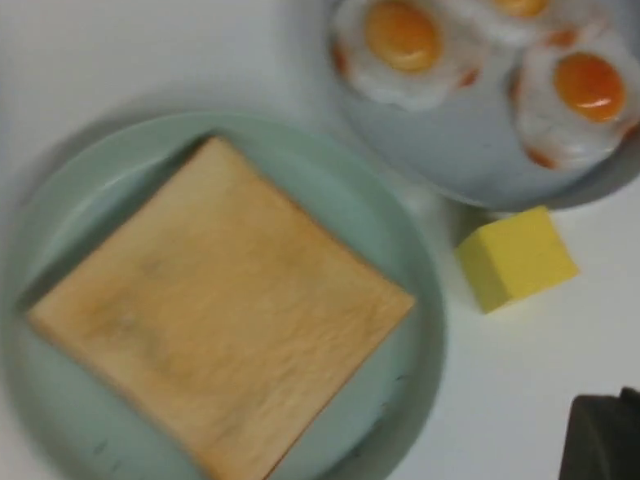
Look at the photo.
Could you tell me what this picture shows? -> A slice of toast sits on a pale green plate beside a yellow cube and a grey dish of fried eggs, all on a white surface.
How far from the camera would you say the spot at pixel (271, 248) is? Answer in a sentence. -> The distance from the camera to the spot at pixel (271, 248) comes out to 0.317 metres.
I need to know if the spot at pixel (14, 72) is closer than 0.6 metres to the camera. True or false? -> True
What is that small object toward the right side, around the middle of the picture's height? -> It is a yellow cube.
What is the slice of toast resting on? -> A pale green plate
Checking: how far is the yellow cube located at (514, 258) from my camera right now? Use a full sentence. -> In this image, the depth of the yellow cube located at (514, 258) is roughly 0.318 metres.
I need to know which is nearer the camera, the spot at pixel (574, 455) or the mint plate located at (74, 200). Use a full sentence. -> In the depth comparison of the spot at pixel (574, 455) and the mint plate located at (74, 200), the closer one is the spot at pixel (574, 455).
